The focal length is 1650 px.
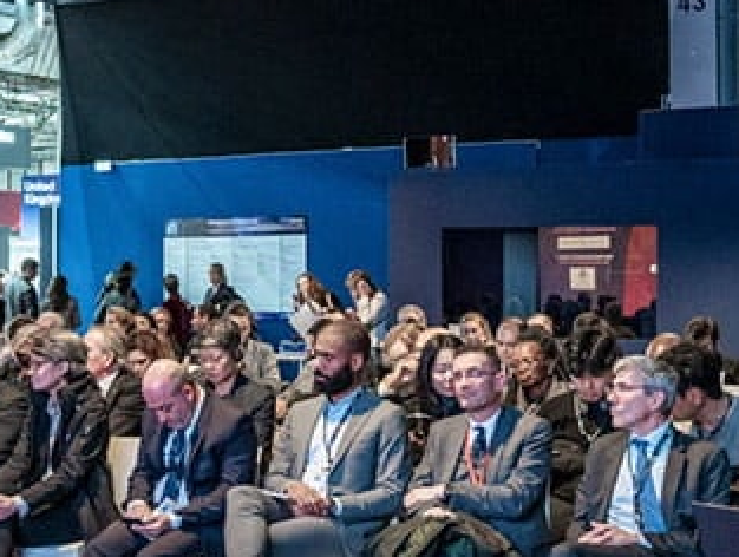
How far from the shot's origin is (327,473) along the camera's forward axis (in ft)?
18.7

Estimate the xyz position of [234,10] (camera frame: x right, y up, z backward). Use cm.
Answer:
(-146, 291, -1788)

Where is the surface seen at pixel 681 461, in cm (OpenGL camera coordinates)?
(95, -56, -512)

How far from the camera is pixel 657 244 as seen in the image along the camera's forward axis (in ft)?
43.5

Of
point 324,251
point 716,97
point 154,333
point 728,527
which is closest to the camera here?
point 728,527

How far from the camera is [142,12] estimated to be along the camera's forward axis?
1844cm

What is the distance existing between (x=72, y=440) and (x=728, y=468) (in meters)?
2.55

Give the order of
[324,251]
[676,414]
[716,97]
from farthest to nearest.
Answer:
1. [324,251]
2. [716,97]
3. [676,414]

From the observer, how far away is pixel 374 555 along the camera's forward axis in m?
5.32

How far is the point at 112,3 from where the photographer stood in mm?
18629

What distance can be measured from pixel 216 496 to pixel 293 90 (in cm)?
1207

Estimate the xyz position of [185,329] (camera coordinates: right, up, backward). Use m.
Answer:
(-1.71, -0.47, -15.24)

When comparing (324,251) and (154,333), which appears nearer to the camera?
(154,333)

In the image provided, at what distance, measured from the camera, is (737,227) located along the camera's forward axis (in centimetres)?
1295

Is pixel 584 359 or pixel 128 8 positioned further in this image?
pixel 128 8

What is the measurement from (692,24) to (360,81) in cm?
479

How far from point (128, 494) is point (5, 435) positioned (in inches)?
26.7

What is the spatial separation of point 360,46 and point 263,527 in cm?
1202

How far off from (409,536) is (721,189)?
27.4 ft

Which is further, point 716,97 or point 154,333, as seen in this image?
point 716,97

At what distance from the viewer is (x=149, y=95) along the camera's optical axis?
18533mm

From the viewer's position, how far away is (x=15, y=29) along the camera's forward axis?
20791mm

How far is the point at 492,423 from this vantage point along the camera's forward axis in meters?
5.60
